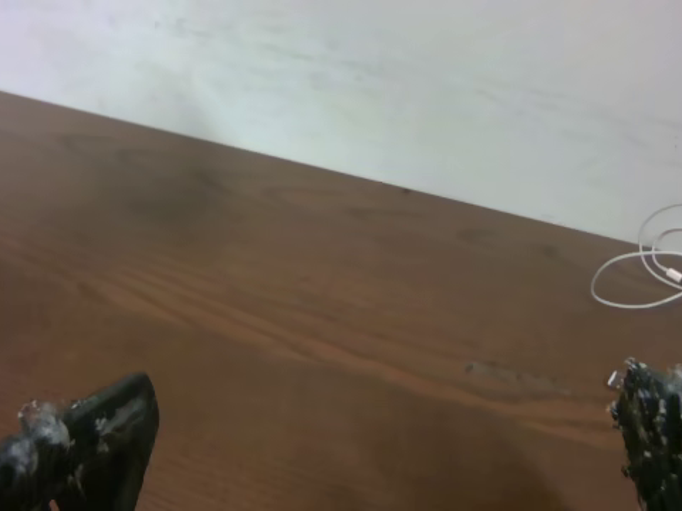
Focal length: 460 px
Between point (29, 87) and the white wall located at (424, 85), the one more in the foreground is the white wall located at (424, 85).
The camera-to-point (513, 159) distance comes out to 561mm.
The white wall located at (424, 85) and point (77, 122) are 489mm apart.
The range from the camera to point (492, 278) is 456mm.
